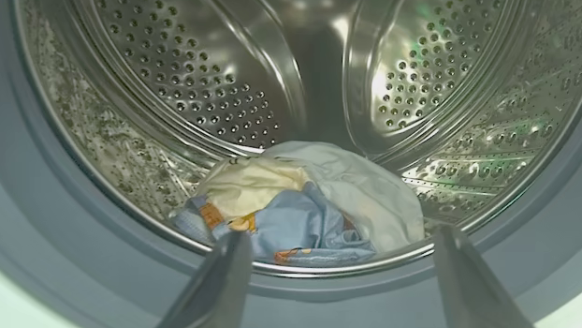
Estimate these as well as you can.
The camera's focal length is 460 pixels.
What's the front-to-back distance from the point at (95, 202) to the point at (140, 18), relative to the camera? 18.3 centimeters more distance.
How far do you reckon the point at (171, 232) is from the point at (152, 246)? I'd say 2.4 centimeters.
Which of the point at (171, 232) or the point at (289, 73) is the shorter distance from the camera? Going with the point at (171, 232).
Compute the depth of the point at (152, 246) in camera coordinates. About 25.9 centimeters.
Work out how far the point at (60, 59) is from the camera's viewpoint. 38.3 centimeters.
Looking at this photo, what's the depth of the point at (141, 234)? I'd estimate 25.8 centimeters.
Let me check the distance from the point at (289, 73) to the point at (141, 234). Estimated: 25.7 centimeters.
